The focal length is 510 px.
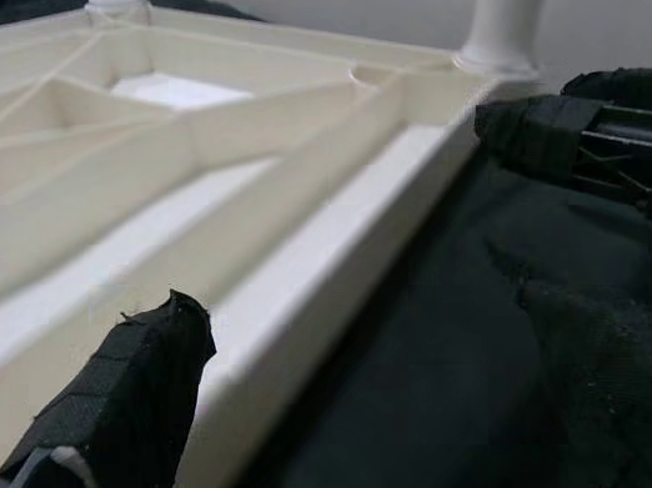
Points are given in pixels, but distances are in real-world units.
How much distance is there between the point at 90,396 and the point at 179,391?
0.064 feet

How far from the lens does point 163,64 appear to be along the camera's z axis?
0.383 meters

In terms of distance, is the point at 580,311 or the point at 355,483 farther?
the point at 355,483

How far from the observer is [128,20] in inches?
15.52

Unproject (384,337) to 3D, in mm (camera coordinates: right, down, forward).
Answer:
(22, 36, 192)

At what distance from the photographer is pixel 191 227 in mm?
176

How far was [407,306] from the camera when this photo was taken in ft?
0.677

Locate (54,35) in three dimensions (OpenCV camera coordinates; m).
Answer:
(-0.202, -0.155, 0.383)

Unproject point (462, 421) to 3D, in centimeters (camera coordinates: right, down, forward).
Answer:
(4.5, 5.9, 16.6)

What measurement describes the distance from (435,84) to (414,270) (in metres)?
0.122

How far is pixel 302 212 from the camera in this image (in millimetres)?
222

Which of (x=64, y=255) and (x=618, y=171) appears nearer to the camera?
(x=618, y=171)

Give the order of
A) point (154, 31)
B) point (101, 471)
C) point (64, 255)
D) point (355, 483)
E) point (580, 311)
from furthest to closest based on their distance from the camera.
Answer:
point (154, 31) > point (64, 255) > point (355, 483) > point (580, 311) > point (101, 471)

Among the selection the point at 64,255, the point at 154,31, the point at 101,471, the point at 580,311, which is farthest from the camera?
the point at 154,31

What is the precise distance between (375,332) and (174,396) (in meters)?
0.121

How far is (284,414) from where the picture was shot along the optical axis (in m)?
0.162

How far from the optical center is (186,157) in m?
0.257

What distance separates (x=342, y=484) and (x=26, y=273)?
0.467 ft

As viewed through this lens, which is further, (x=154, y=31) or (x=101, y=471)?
(x=154, y=31)

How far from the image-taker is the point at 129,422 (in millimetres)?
67

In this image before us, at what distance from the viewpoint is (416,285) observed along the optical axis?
21.7cm

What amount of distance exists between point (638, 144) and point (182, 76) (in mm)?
318

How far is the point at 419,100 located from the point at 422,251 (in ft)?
0.344
